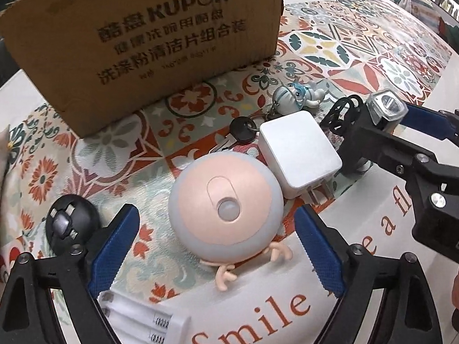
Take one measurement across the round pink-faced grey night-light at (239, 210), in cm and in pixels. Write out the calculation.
Real size ≈ 6.5 cm
Endpoints: (179, 240), (281, 190)
Size in pixels = √((281 - 179)² + (240 - 190)²) = 114 px
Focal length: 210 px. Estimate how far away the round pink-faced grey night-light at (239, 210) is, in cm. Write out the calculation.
Depth = focal length · real size / size in pixels = 210 · 6.5 / 114 = 12.0 cm
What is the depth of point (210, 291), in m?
0.112
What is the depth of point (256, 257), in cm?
12.1
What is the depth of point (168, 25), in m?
0.135
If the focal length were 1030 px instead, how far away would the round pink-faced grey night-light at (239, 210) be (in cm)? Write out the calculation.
Depth = focal length · real size / size in pixels = 1030 · 6.5 / 114 = 58.7 cm
